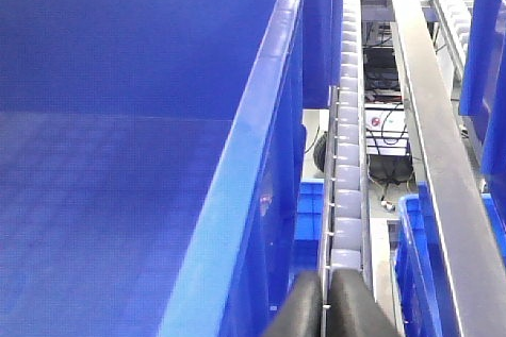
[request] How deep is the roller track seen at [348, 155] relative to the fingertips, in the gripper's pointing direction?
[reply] 15 inches
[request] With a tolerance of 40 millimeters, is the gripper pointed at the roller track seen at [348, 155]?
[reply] No
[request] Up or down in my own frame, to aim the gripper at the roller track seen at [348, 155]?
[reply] Down
